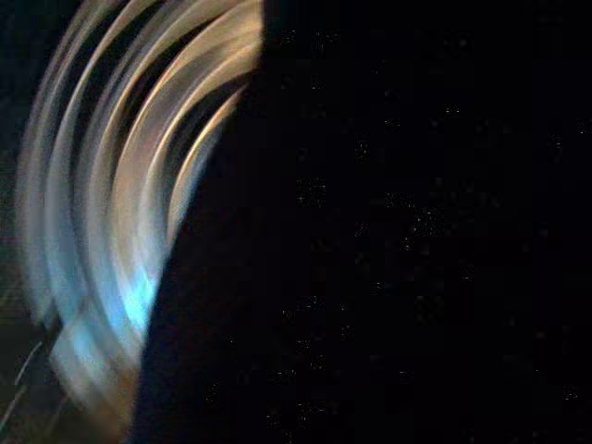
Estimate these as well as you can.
Give me the depth of the spot at pixel (236,178).

Around 0.075 m

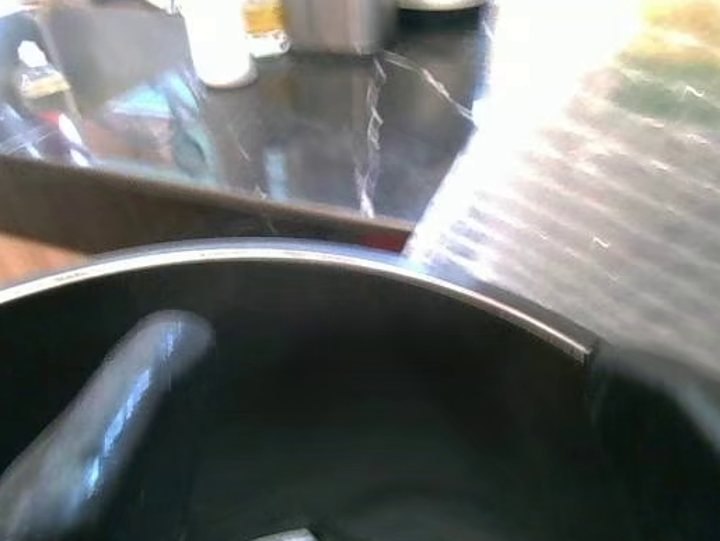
Give me the depth of the spot at pixel (538,330).

Around 0.136 m

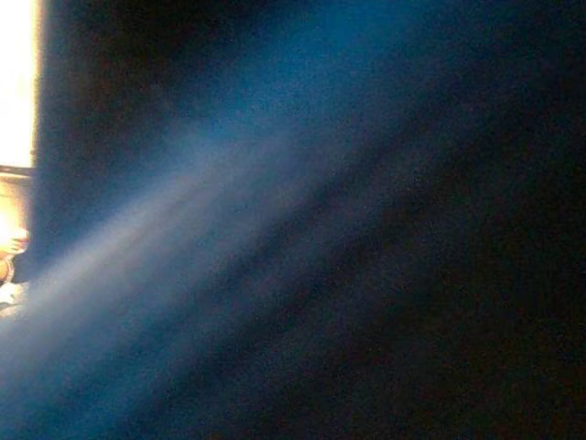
Give me the depth of the spot at pixel (363,262).

Around 0.089 m

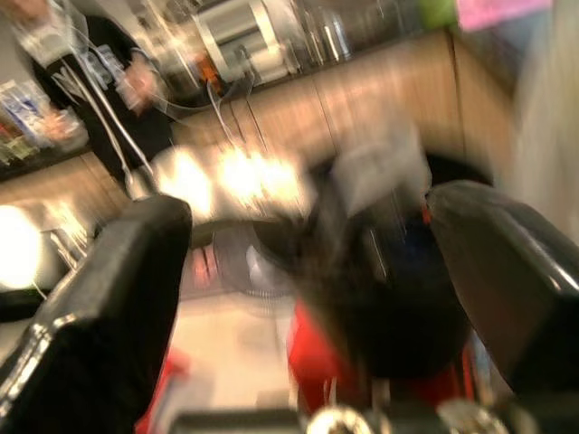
Give me the depth of the spot at pixel (500,245).

Around 0.070 m

